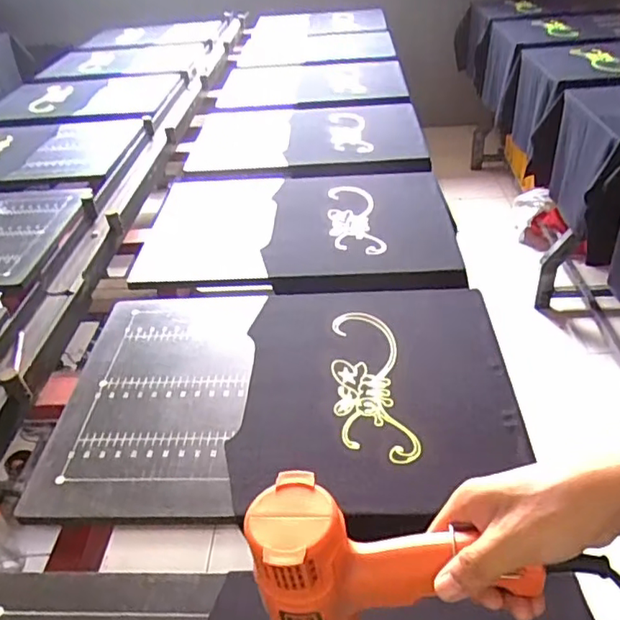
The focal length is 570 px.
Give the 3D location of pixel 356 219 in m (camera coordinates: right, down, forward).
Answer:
(0.096, -0.188, 1.185)

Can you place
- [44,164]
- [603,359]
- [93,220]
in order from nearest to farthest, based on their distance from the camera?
1. [93,220]
2. [44,164]
3. [603,359]

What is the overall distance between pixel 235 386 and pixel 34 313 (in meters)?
0.424

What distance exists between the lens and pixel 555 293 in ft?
7.705

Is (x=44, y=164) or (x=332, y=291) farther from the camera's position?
(x=44, y=164)

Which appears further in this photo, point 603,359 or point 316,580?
point 603,359

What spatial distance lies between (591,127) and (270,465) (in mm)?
1300

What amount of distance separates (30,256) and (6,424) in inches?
20.80

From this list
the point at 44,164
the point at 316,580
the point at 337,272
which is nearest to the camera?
the point at 316,580

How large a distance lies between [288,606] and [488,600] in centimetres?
12.6

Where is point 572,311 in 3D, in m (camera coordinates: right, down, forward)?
(1.088, 0.004, 2.364)

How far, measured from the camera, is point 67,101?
2058 millimetres

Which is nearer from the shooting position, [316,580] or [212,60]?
[316,580]

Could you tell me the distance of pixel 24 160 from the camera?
5.485ft

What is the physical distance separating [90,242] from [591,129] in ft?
4.181

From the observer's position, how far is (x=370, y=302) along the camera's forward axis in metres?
0.931

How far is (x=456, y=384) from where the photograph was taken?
2.534ft

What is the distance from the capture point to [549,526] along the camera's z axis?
331 millimetres

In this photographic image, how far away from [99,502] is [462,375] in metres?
0.488

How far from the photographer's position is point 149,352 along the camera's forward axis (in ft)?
2.824

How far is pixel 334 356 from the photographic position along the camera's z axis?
831 millimetres

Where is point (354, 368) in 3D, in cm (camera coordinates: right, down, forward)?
(6.3, 8.3, 80.7)

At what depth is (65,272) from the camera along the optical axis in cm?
106.3
